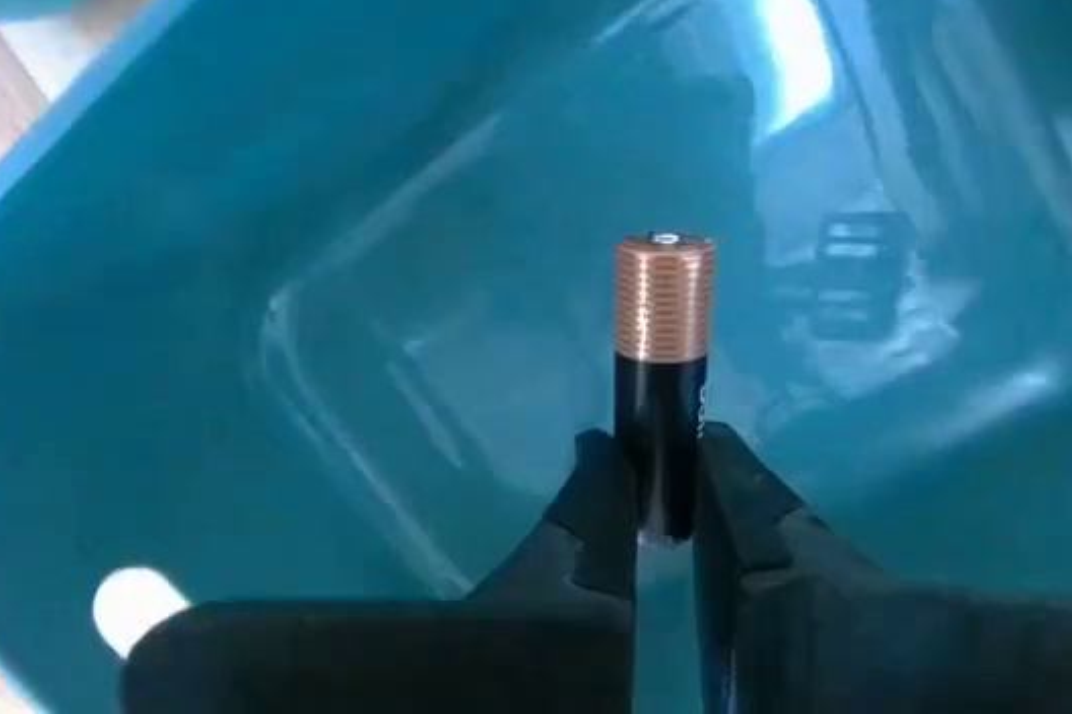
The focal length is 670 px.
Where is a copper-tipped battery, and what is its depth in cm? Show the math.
Position in the image: (664, 258)
Opposite edges: (664, 232), (664, 542)
Span in pixels = 542 − 232 = 310 px
Physical span ≈ 4.1 cm
Depth = focal length × physical span ÷ span in pixels = 670 × 4.1 ÷ 310 = 8.9 cm
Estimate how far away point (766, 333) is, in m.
0.147
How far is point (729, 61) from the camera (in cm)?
13.0
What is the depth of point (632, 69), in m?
0.132
